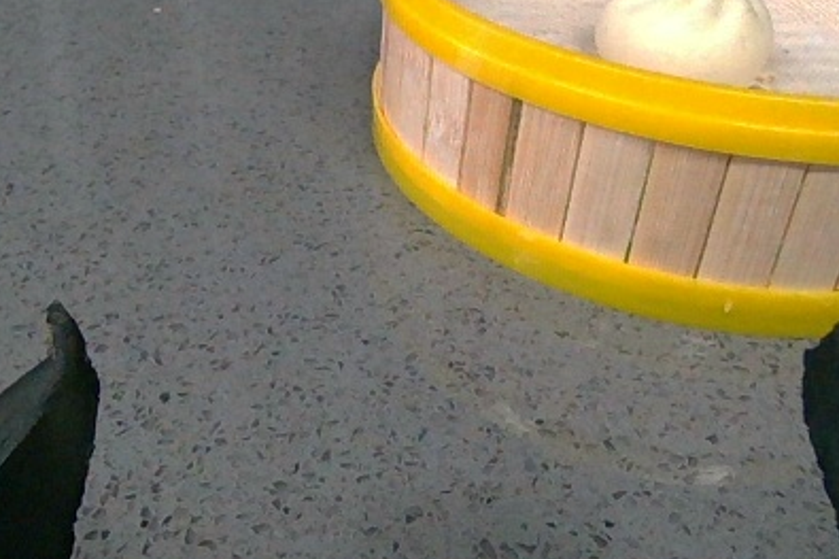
Operator: What distance is the yellow-rimmed steamer basket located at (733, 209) from the robot's fingertips? (Unit: mm) Roughly is fine.
Robot: 135
